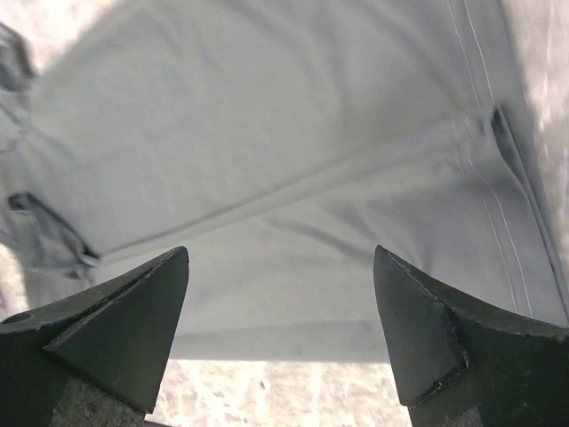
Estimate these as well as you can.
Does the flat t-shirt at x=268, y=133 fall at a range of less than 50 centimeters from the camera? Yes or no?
yes
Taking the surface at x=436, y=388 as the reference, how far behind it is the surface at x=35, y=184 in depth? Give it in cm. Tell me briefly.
31.3 centimeters behind.
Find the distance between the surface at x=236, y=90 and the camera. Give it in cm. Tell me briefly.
23.6 centimeters.
